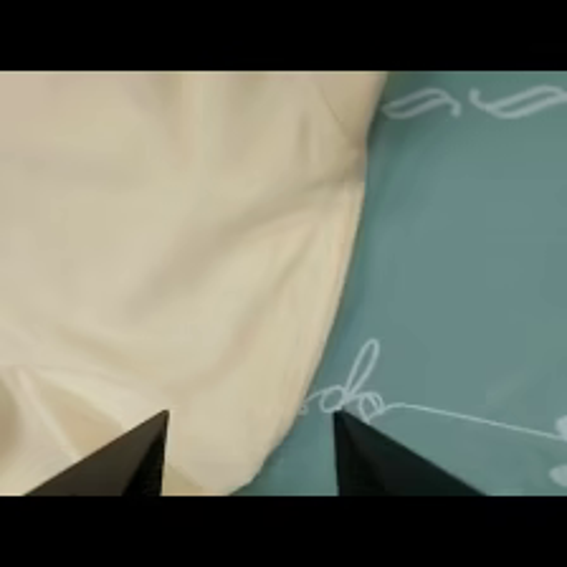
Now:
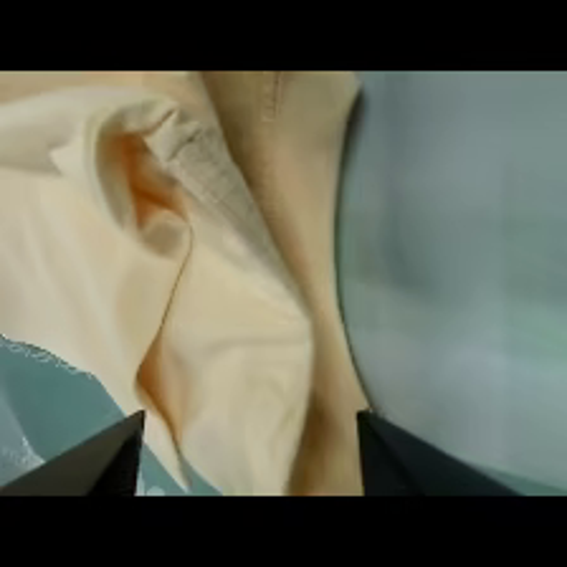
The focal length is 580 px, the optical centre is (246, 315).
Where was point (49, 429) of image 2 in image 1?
out of view
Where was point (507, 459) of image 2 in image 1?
out of view
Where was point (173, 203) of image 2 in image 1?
out of view
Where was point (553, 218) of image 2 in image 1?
out of view
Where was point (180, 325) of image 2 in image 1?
out of view
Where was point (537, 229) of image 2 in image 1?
out of view
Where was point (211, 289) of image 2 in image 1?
out of view
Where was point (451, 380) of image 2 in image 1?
out of view
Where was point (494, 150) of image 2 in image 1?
out of view
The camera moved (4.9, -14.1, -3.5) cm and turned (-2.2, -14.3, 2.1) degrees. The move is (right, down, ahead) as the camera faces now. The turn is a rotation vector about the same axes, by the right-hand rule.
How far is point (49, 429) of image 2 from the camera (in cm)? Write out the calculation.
In image 1: out of view, so can't triangulate
Depth by eye ≈ 44.9 cm
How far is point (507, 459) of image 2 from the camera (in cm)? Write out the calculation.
In image 1: out of view, so can't triangulate
Depth by eye ≈ 18.6 cm
